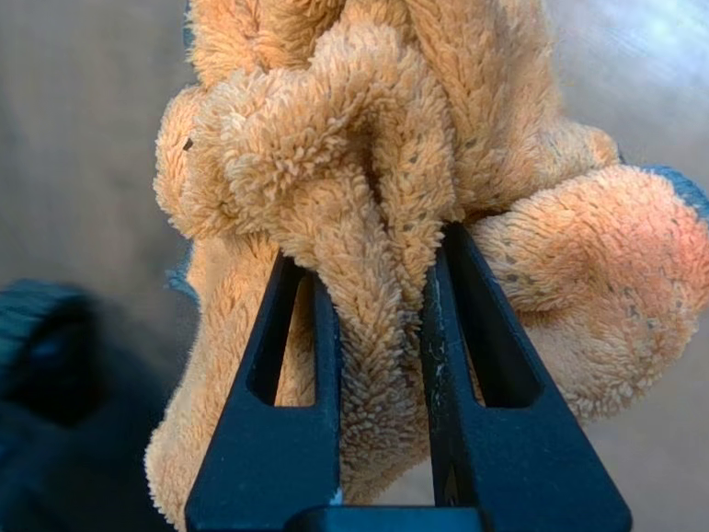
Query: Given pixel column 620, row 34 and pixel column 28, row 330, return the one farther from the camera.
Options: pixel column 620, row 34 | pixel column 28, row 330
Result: pixel column 28, row 330
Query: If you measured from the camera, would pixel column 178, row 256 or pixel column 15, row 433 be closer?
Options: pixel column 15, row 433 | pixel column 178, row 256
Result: pixel column 15, row 433
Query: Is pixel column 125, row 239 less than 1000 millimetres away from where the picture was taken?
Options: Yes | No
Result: Yes
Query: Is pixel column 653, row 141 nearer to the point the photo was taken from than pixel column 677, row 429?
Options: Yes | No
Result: Yes
